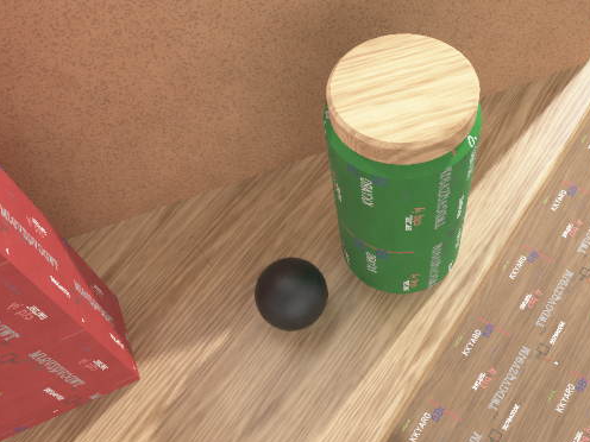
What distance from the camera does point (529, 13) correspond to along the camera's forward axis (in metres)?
0.405

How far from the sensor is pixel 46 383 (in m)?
0.349

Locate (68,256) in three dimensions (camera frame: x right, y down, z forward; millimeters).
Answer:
(-117, 18, 346)

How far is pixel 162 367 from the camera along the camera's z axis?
392mm

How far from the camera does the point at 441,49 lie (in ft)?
0.958

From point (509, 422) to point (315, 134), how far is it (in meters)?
0.932

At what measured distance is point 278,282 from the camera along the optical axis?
36.3cm

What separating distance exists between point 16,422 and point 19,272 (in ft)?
0.473

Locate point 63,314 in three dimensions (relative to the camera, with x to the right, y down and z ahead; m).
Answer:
(-0.104, 0.042, 0.303)

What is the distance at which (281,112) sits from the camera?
0.409 meters

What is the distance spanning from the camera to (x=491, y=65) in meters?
0.436

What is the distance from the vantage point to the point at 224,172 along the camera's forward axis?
0.441 meters

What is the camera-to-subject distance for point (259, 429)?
0.366 m

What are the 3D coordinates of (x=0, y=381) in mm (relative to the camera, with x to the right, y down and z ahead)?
(-143, 78, 329)
